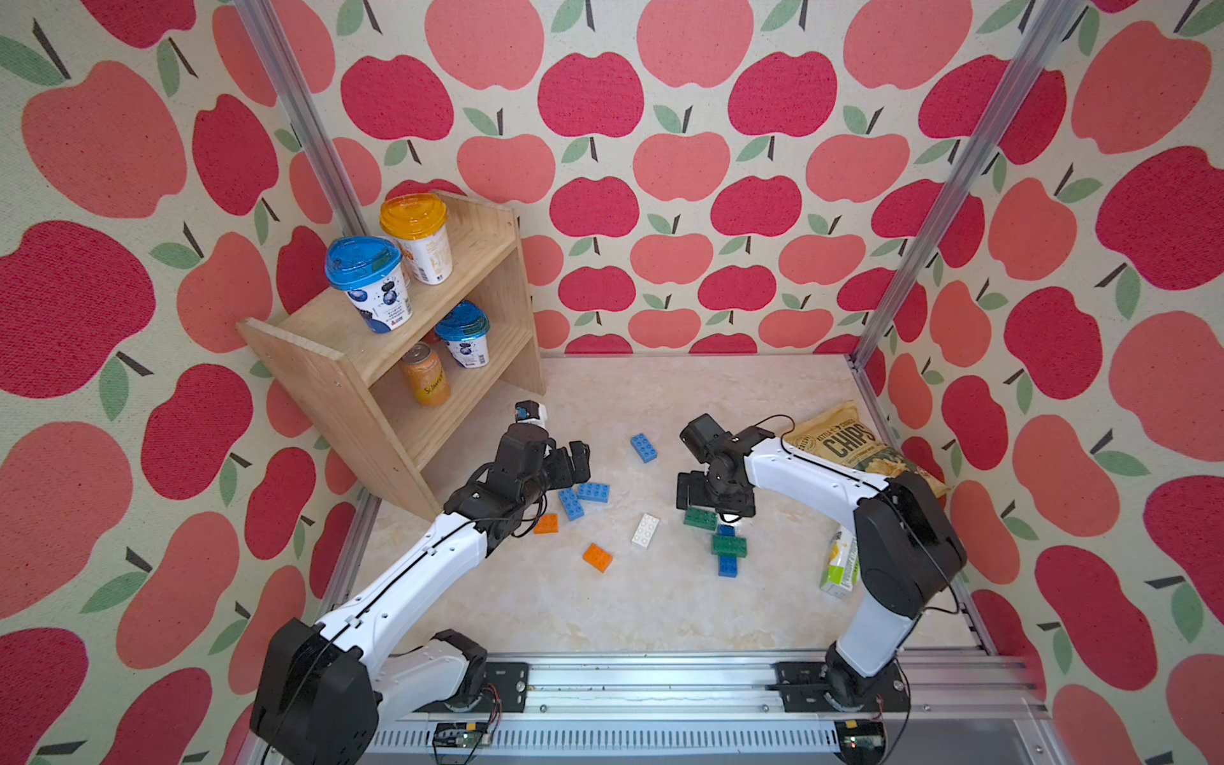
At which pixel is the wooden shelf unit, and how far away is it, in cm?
(405, 405), 85.8 cm
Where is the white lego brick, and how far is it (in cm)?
(644, 535), 90.4 cm
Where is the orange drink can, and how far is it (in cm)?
(426, 377), 79.9 cm
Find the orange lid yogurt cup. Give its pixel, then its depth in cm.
(417, 218), 66.3 cm
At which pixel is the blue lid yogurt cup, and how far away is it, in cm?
(371, 268), 59.7 cm
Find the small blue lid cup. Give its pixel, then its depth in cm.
(464, 328), 85.1 cm
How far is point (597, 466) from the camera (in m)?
1.03
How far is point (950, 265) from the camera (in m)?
0.95
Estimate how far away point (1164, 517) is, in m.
0.57
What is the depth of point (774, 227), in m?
1.01
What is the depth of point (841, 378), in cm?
119.0
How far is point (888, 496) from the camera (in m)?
0.52
